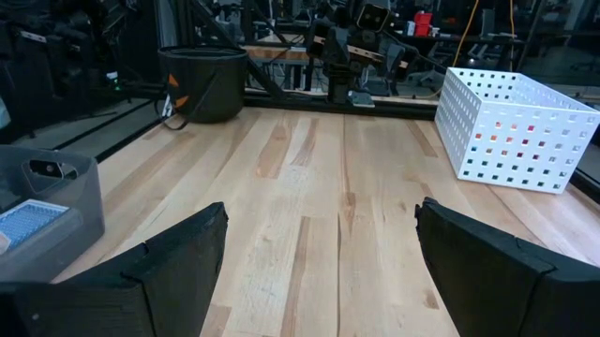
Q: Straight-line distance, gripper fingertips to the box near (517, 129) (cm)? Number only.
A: 42.2
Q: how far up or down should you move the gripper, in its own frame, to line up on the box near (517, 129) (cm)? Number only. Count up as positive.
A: -4.1
